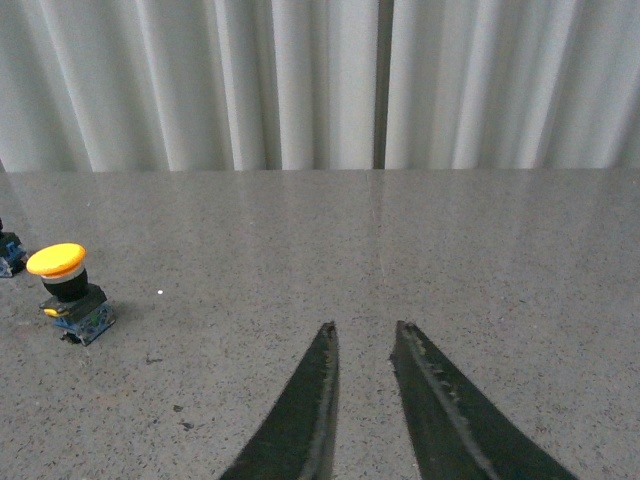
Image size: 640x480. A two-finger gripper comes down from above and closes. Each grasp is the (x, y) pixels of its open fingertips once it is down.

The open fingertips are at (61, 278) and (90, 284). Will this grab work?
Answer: No

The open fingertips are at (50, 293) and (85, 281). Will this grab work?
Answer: No

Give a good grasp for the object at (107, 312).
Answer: [[23, 302], [108, 273]]

